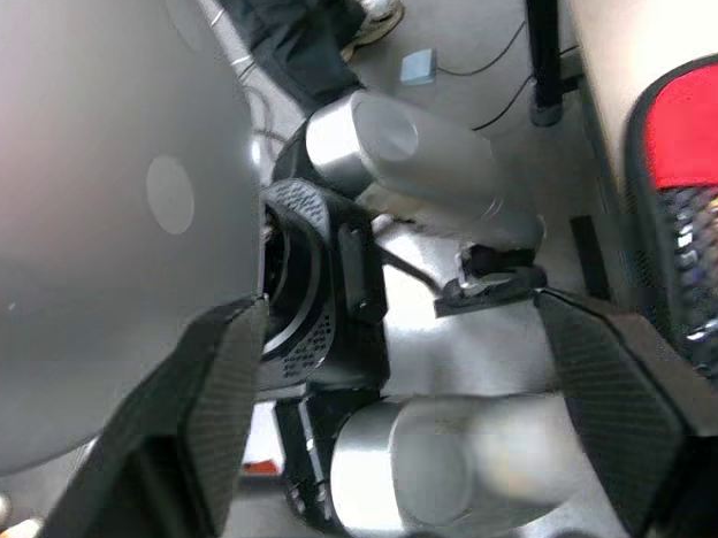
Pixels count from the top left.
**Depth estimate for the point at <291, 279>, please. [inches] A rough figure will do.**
9in

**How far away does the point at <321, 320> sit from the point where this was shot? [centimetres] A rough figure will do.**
26cm

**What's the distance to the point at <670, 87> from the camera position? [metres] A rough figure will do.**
0.17m

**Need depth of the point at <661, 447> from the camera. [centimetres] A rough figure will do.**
6cm

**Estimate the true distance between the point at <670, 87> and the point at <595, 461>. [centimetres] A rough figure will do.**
15cm

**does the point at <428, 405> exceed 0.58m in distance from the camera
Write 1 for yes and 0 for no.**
0

